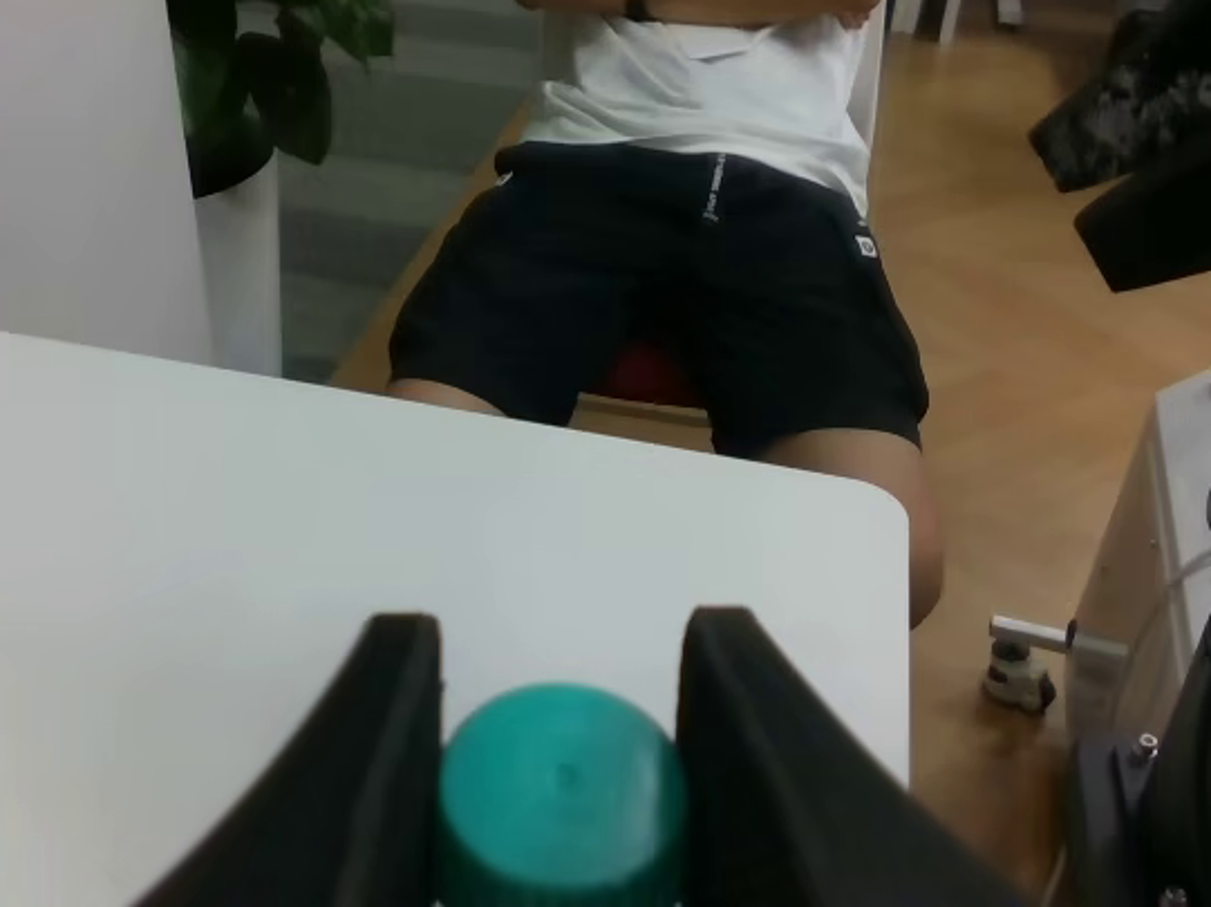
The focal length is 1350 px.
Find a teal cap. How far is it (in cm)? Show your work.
Pixel: (560, 802)
Edges: (439, 795), (686, 795)
Apparent size = 686 − 439 = 247 px
True size ≈ 2.0 cm
Depth = focal length × true size / apparent size = 1350 × 2.0 / 247 = 10.9 cm
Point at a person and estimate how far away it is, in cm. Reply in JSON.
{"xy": [690, 169], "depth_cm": 110.4}
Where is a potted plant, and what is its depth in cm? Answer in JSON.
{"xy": [292, 90], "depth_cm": 144.8}
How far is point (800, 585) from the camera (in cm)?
61.1
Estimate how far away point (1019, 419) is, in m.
1.89
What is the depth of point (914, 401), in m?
1.01
